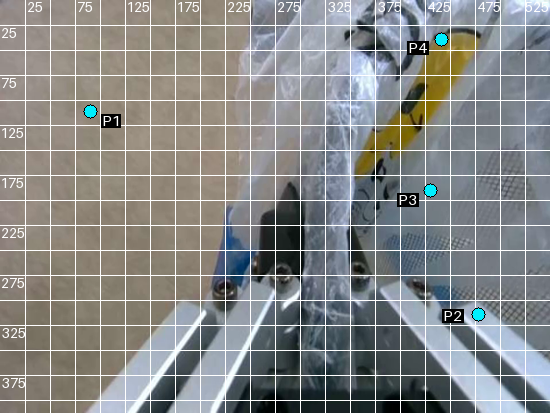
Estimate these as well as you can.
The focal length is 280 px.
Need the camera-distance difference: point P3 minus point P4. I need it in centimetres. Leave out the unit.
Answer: 8.0
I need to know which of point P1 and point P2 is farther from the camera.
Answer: point P1
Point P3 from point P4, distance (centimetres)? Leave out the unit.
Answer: 10.1
